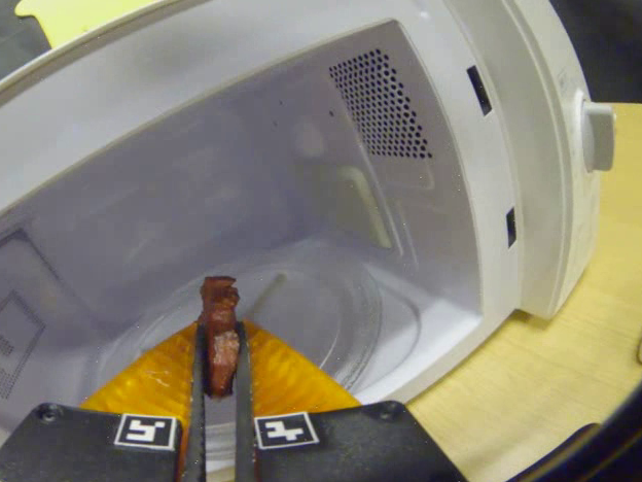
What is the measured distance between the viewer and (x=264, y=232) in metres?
0.36

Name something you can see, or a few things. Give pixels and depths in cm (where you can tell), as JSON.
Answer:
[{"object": "microwave", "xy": [266, 128], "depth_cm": 28.4}, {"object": "food", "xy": [220, 334], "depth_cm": 12.0}, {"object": "glass turntable", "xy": [359, 313]}]

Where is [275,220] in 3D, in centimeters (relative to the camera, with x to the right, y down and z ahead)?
(-5.0, -2.5, 36.2)

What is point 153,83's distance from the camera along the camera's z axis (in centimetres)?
6.8

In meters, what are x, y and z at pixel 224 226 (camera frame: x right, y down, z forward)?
(-0.101, -0.017, 0.339)

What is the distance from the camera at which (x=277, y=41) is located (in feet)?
0.26

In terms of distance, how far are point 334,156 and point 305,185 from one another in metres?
0.09

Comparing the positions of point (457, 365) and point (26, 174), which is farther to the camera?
point (457, 365)

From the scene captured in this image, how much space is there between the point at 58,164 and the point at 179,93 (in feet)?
0.13

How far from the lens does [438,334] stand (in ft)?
0.66

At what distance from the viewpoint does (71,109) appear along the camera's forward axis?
0.06 metres

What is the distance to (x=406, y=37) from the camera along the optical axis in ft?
0.34

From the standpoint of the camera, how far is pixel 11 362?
13.9 cm

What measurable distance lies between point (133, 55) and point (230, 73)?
28 mm

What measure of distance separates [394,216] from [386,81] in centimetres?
9.8

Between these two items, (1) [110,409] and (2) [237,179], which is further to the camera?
(2) [237,179]

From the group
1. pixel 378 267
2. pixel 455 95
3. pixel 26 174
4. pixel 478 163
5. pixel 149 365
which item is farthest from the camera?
pixel 378 267

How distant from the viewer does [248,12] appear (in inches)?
2.86
